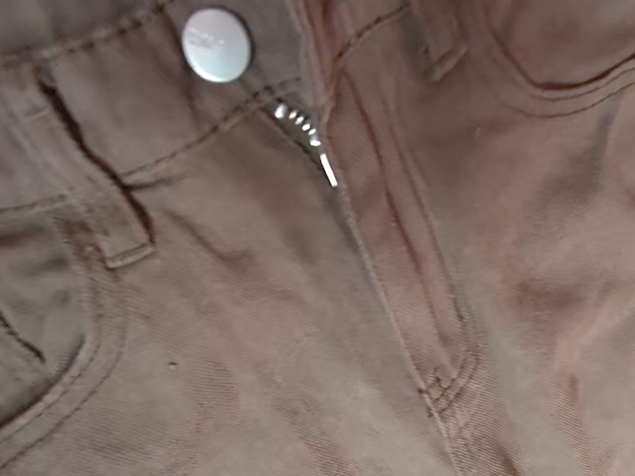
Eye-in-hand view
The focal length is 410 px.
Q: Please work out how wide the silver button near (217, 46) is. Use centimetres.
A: 1.8 centimetres or so.
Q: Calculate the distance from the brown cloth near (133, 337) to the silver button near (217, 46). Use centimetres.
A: Somewhere around 8.9 centimetres.
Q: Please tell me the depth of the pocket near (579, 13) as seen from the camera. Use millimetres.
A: It's 152 millimetres away.
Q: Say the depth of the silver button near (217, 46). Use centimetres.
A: 11.2 centimetres from the camera.
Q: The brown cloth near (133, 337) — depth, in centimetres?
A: 13.4 centimetres, roughly.
